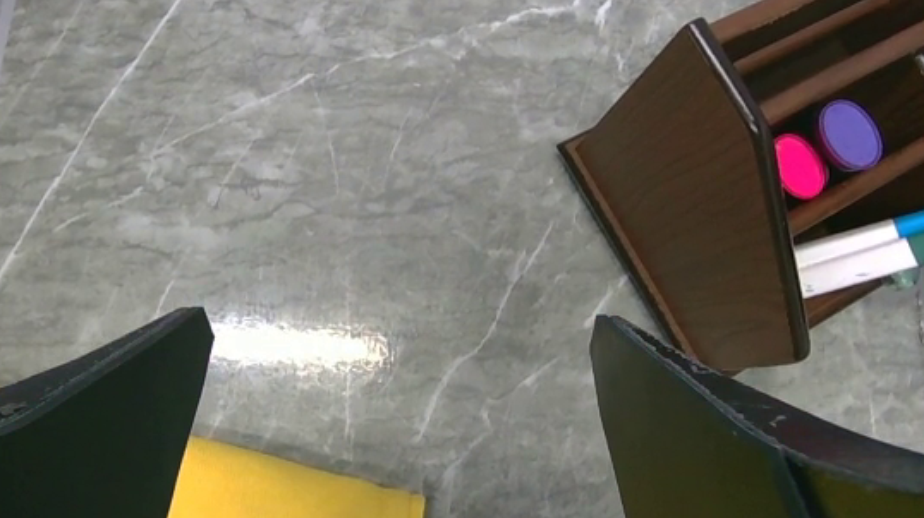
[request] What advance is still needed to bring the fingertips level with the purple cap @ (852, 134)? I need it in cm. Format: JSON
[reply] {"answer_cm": 9.9}
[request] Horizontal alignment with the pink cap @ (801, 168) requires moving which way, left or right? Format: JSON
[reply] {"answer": "right"}
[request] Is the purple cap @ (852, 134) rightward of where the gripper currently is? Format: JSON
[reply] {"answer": true}
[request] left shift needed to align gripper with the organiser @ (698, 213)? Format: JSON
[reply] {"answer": false}
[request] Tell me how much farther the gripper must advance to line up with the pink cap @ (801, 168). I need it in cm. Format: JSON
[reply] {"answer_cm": 10.5}
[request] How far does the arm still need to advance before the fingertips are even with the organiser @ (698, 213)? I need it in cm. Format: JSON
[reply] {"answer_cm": 10.7}
